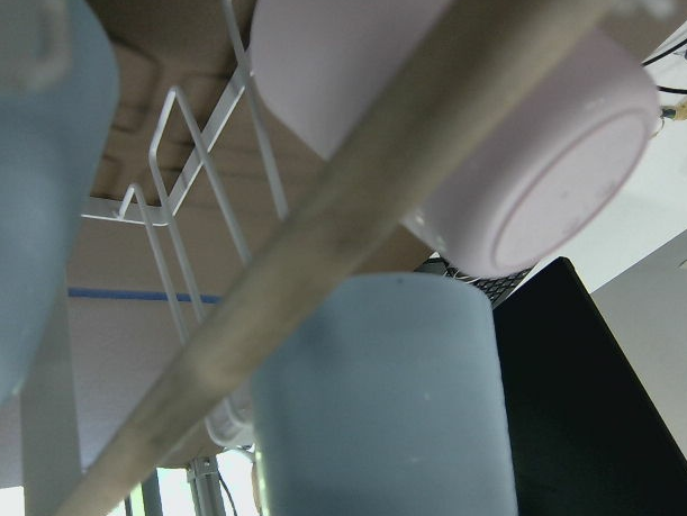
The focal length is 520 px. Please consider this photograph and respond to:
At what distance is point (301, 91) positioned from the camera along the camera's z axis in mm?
130

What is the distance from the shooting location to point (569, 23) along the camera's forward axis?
51 mm

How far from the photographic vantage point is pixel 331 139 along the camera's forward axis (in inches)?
5.12

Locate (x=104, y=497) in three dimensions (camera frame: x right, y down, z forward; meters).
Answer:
(-0.063, 0.063, 0.136)

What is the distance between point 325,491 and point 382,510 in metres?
0.013

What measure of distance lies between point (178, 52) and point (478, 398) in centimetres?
19.5

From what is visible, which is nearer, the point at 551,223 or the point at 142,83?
the point at 551,223

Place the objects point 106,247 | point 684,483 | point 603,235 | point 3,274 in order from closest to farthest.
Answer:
point 3,274, point 106,247, point 684,483, point 603,235

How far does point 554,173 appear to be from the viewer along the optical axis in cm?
10.7

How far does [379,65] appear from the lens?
0.362 feet

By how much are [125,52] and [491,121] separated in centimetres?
20.8

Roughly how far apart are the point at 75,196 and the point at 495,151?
87 mm

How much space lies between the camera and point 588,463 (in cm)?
44.4

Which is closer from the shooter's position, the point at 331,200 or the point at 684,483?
the point at 331,200

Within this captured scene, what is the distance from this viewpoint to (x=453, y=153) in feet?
0.202

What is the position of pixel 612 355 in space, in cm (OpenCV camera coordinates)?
(22.3, 8.1, 43.1)

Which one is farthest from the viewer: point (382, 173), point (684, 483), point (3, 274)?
point (684, 483)

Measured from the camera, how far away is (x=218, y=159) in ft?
0.944

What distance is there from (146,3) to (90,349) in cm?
29.0

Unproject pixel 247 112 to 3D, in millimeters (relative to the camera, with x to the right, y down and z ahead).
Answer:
(-49, -75, 267)

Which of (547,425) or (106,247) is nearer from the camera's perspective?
(106,247)

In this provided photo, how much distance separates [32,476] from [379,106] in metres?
0.194

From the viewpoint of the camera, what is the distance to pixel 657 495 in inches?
15.51
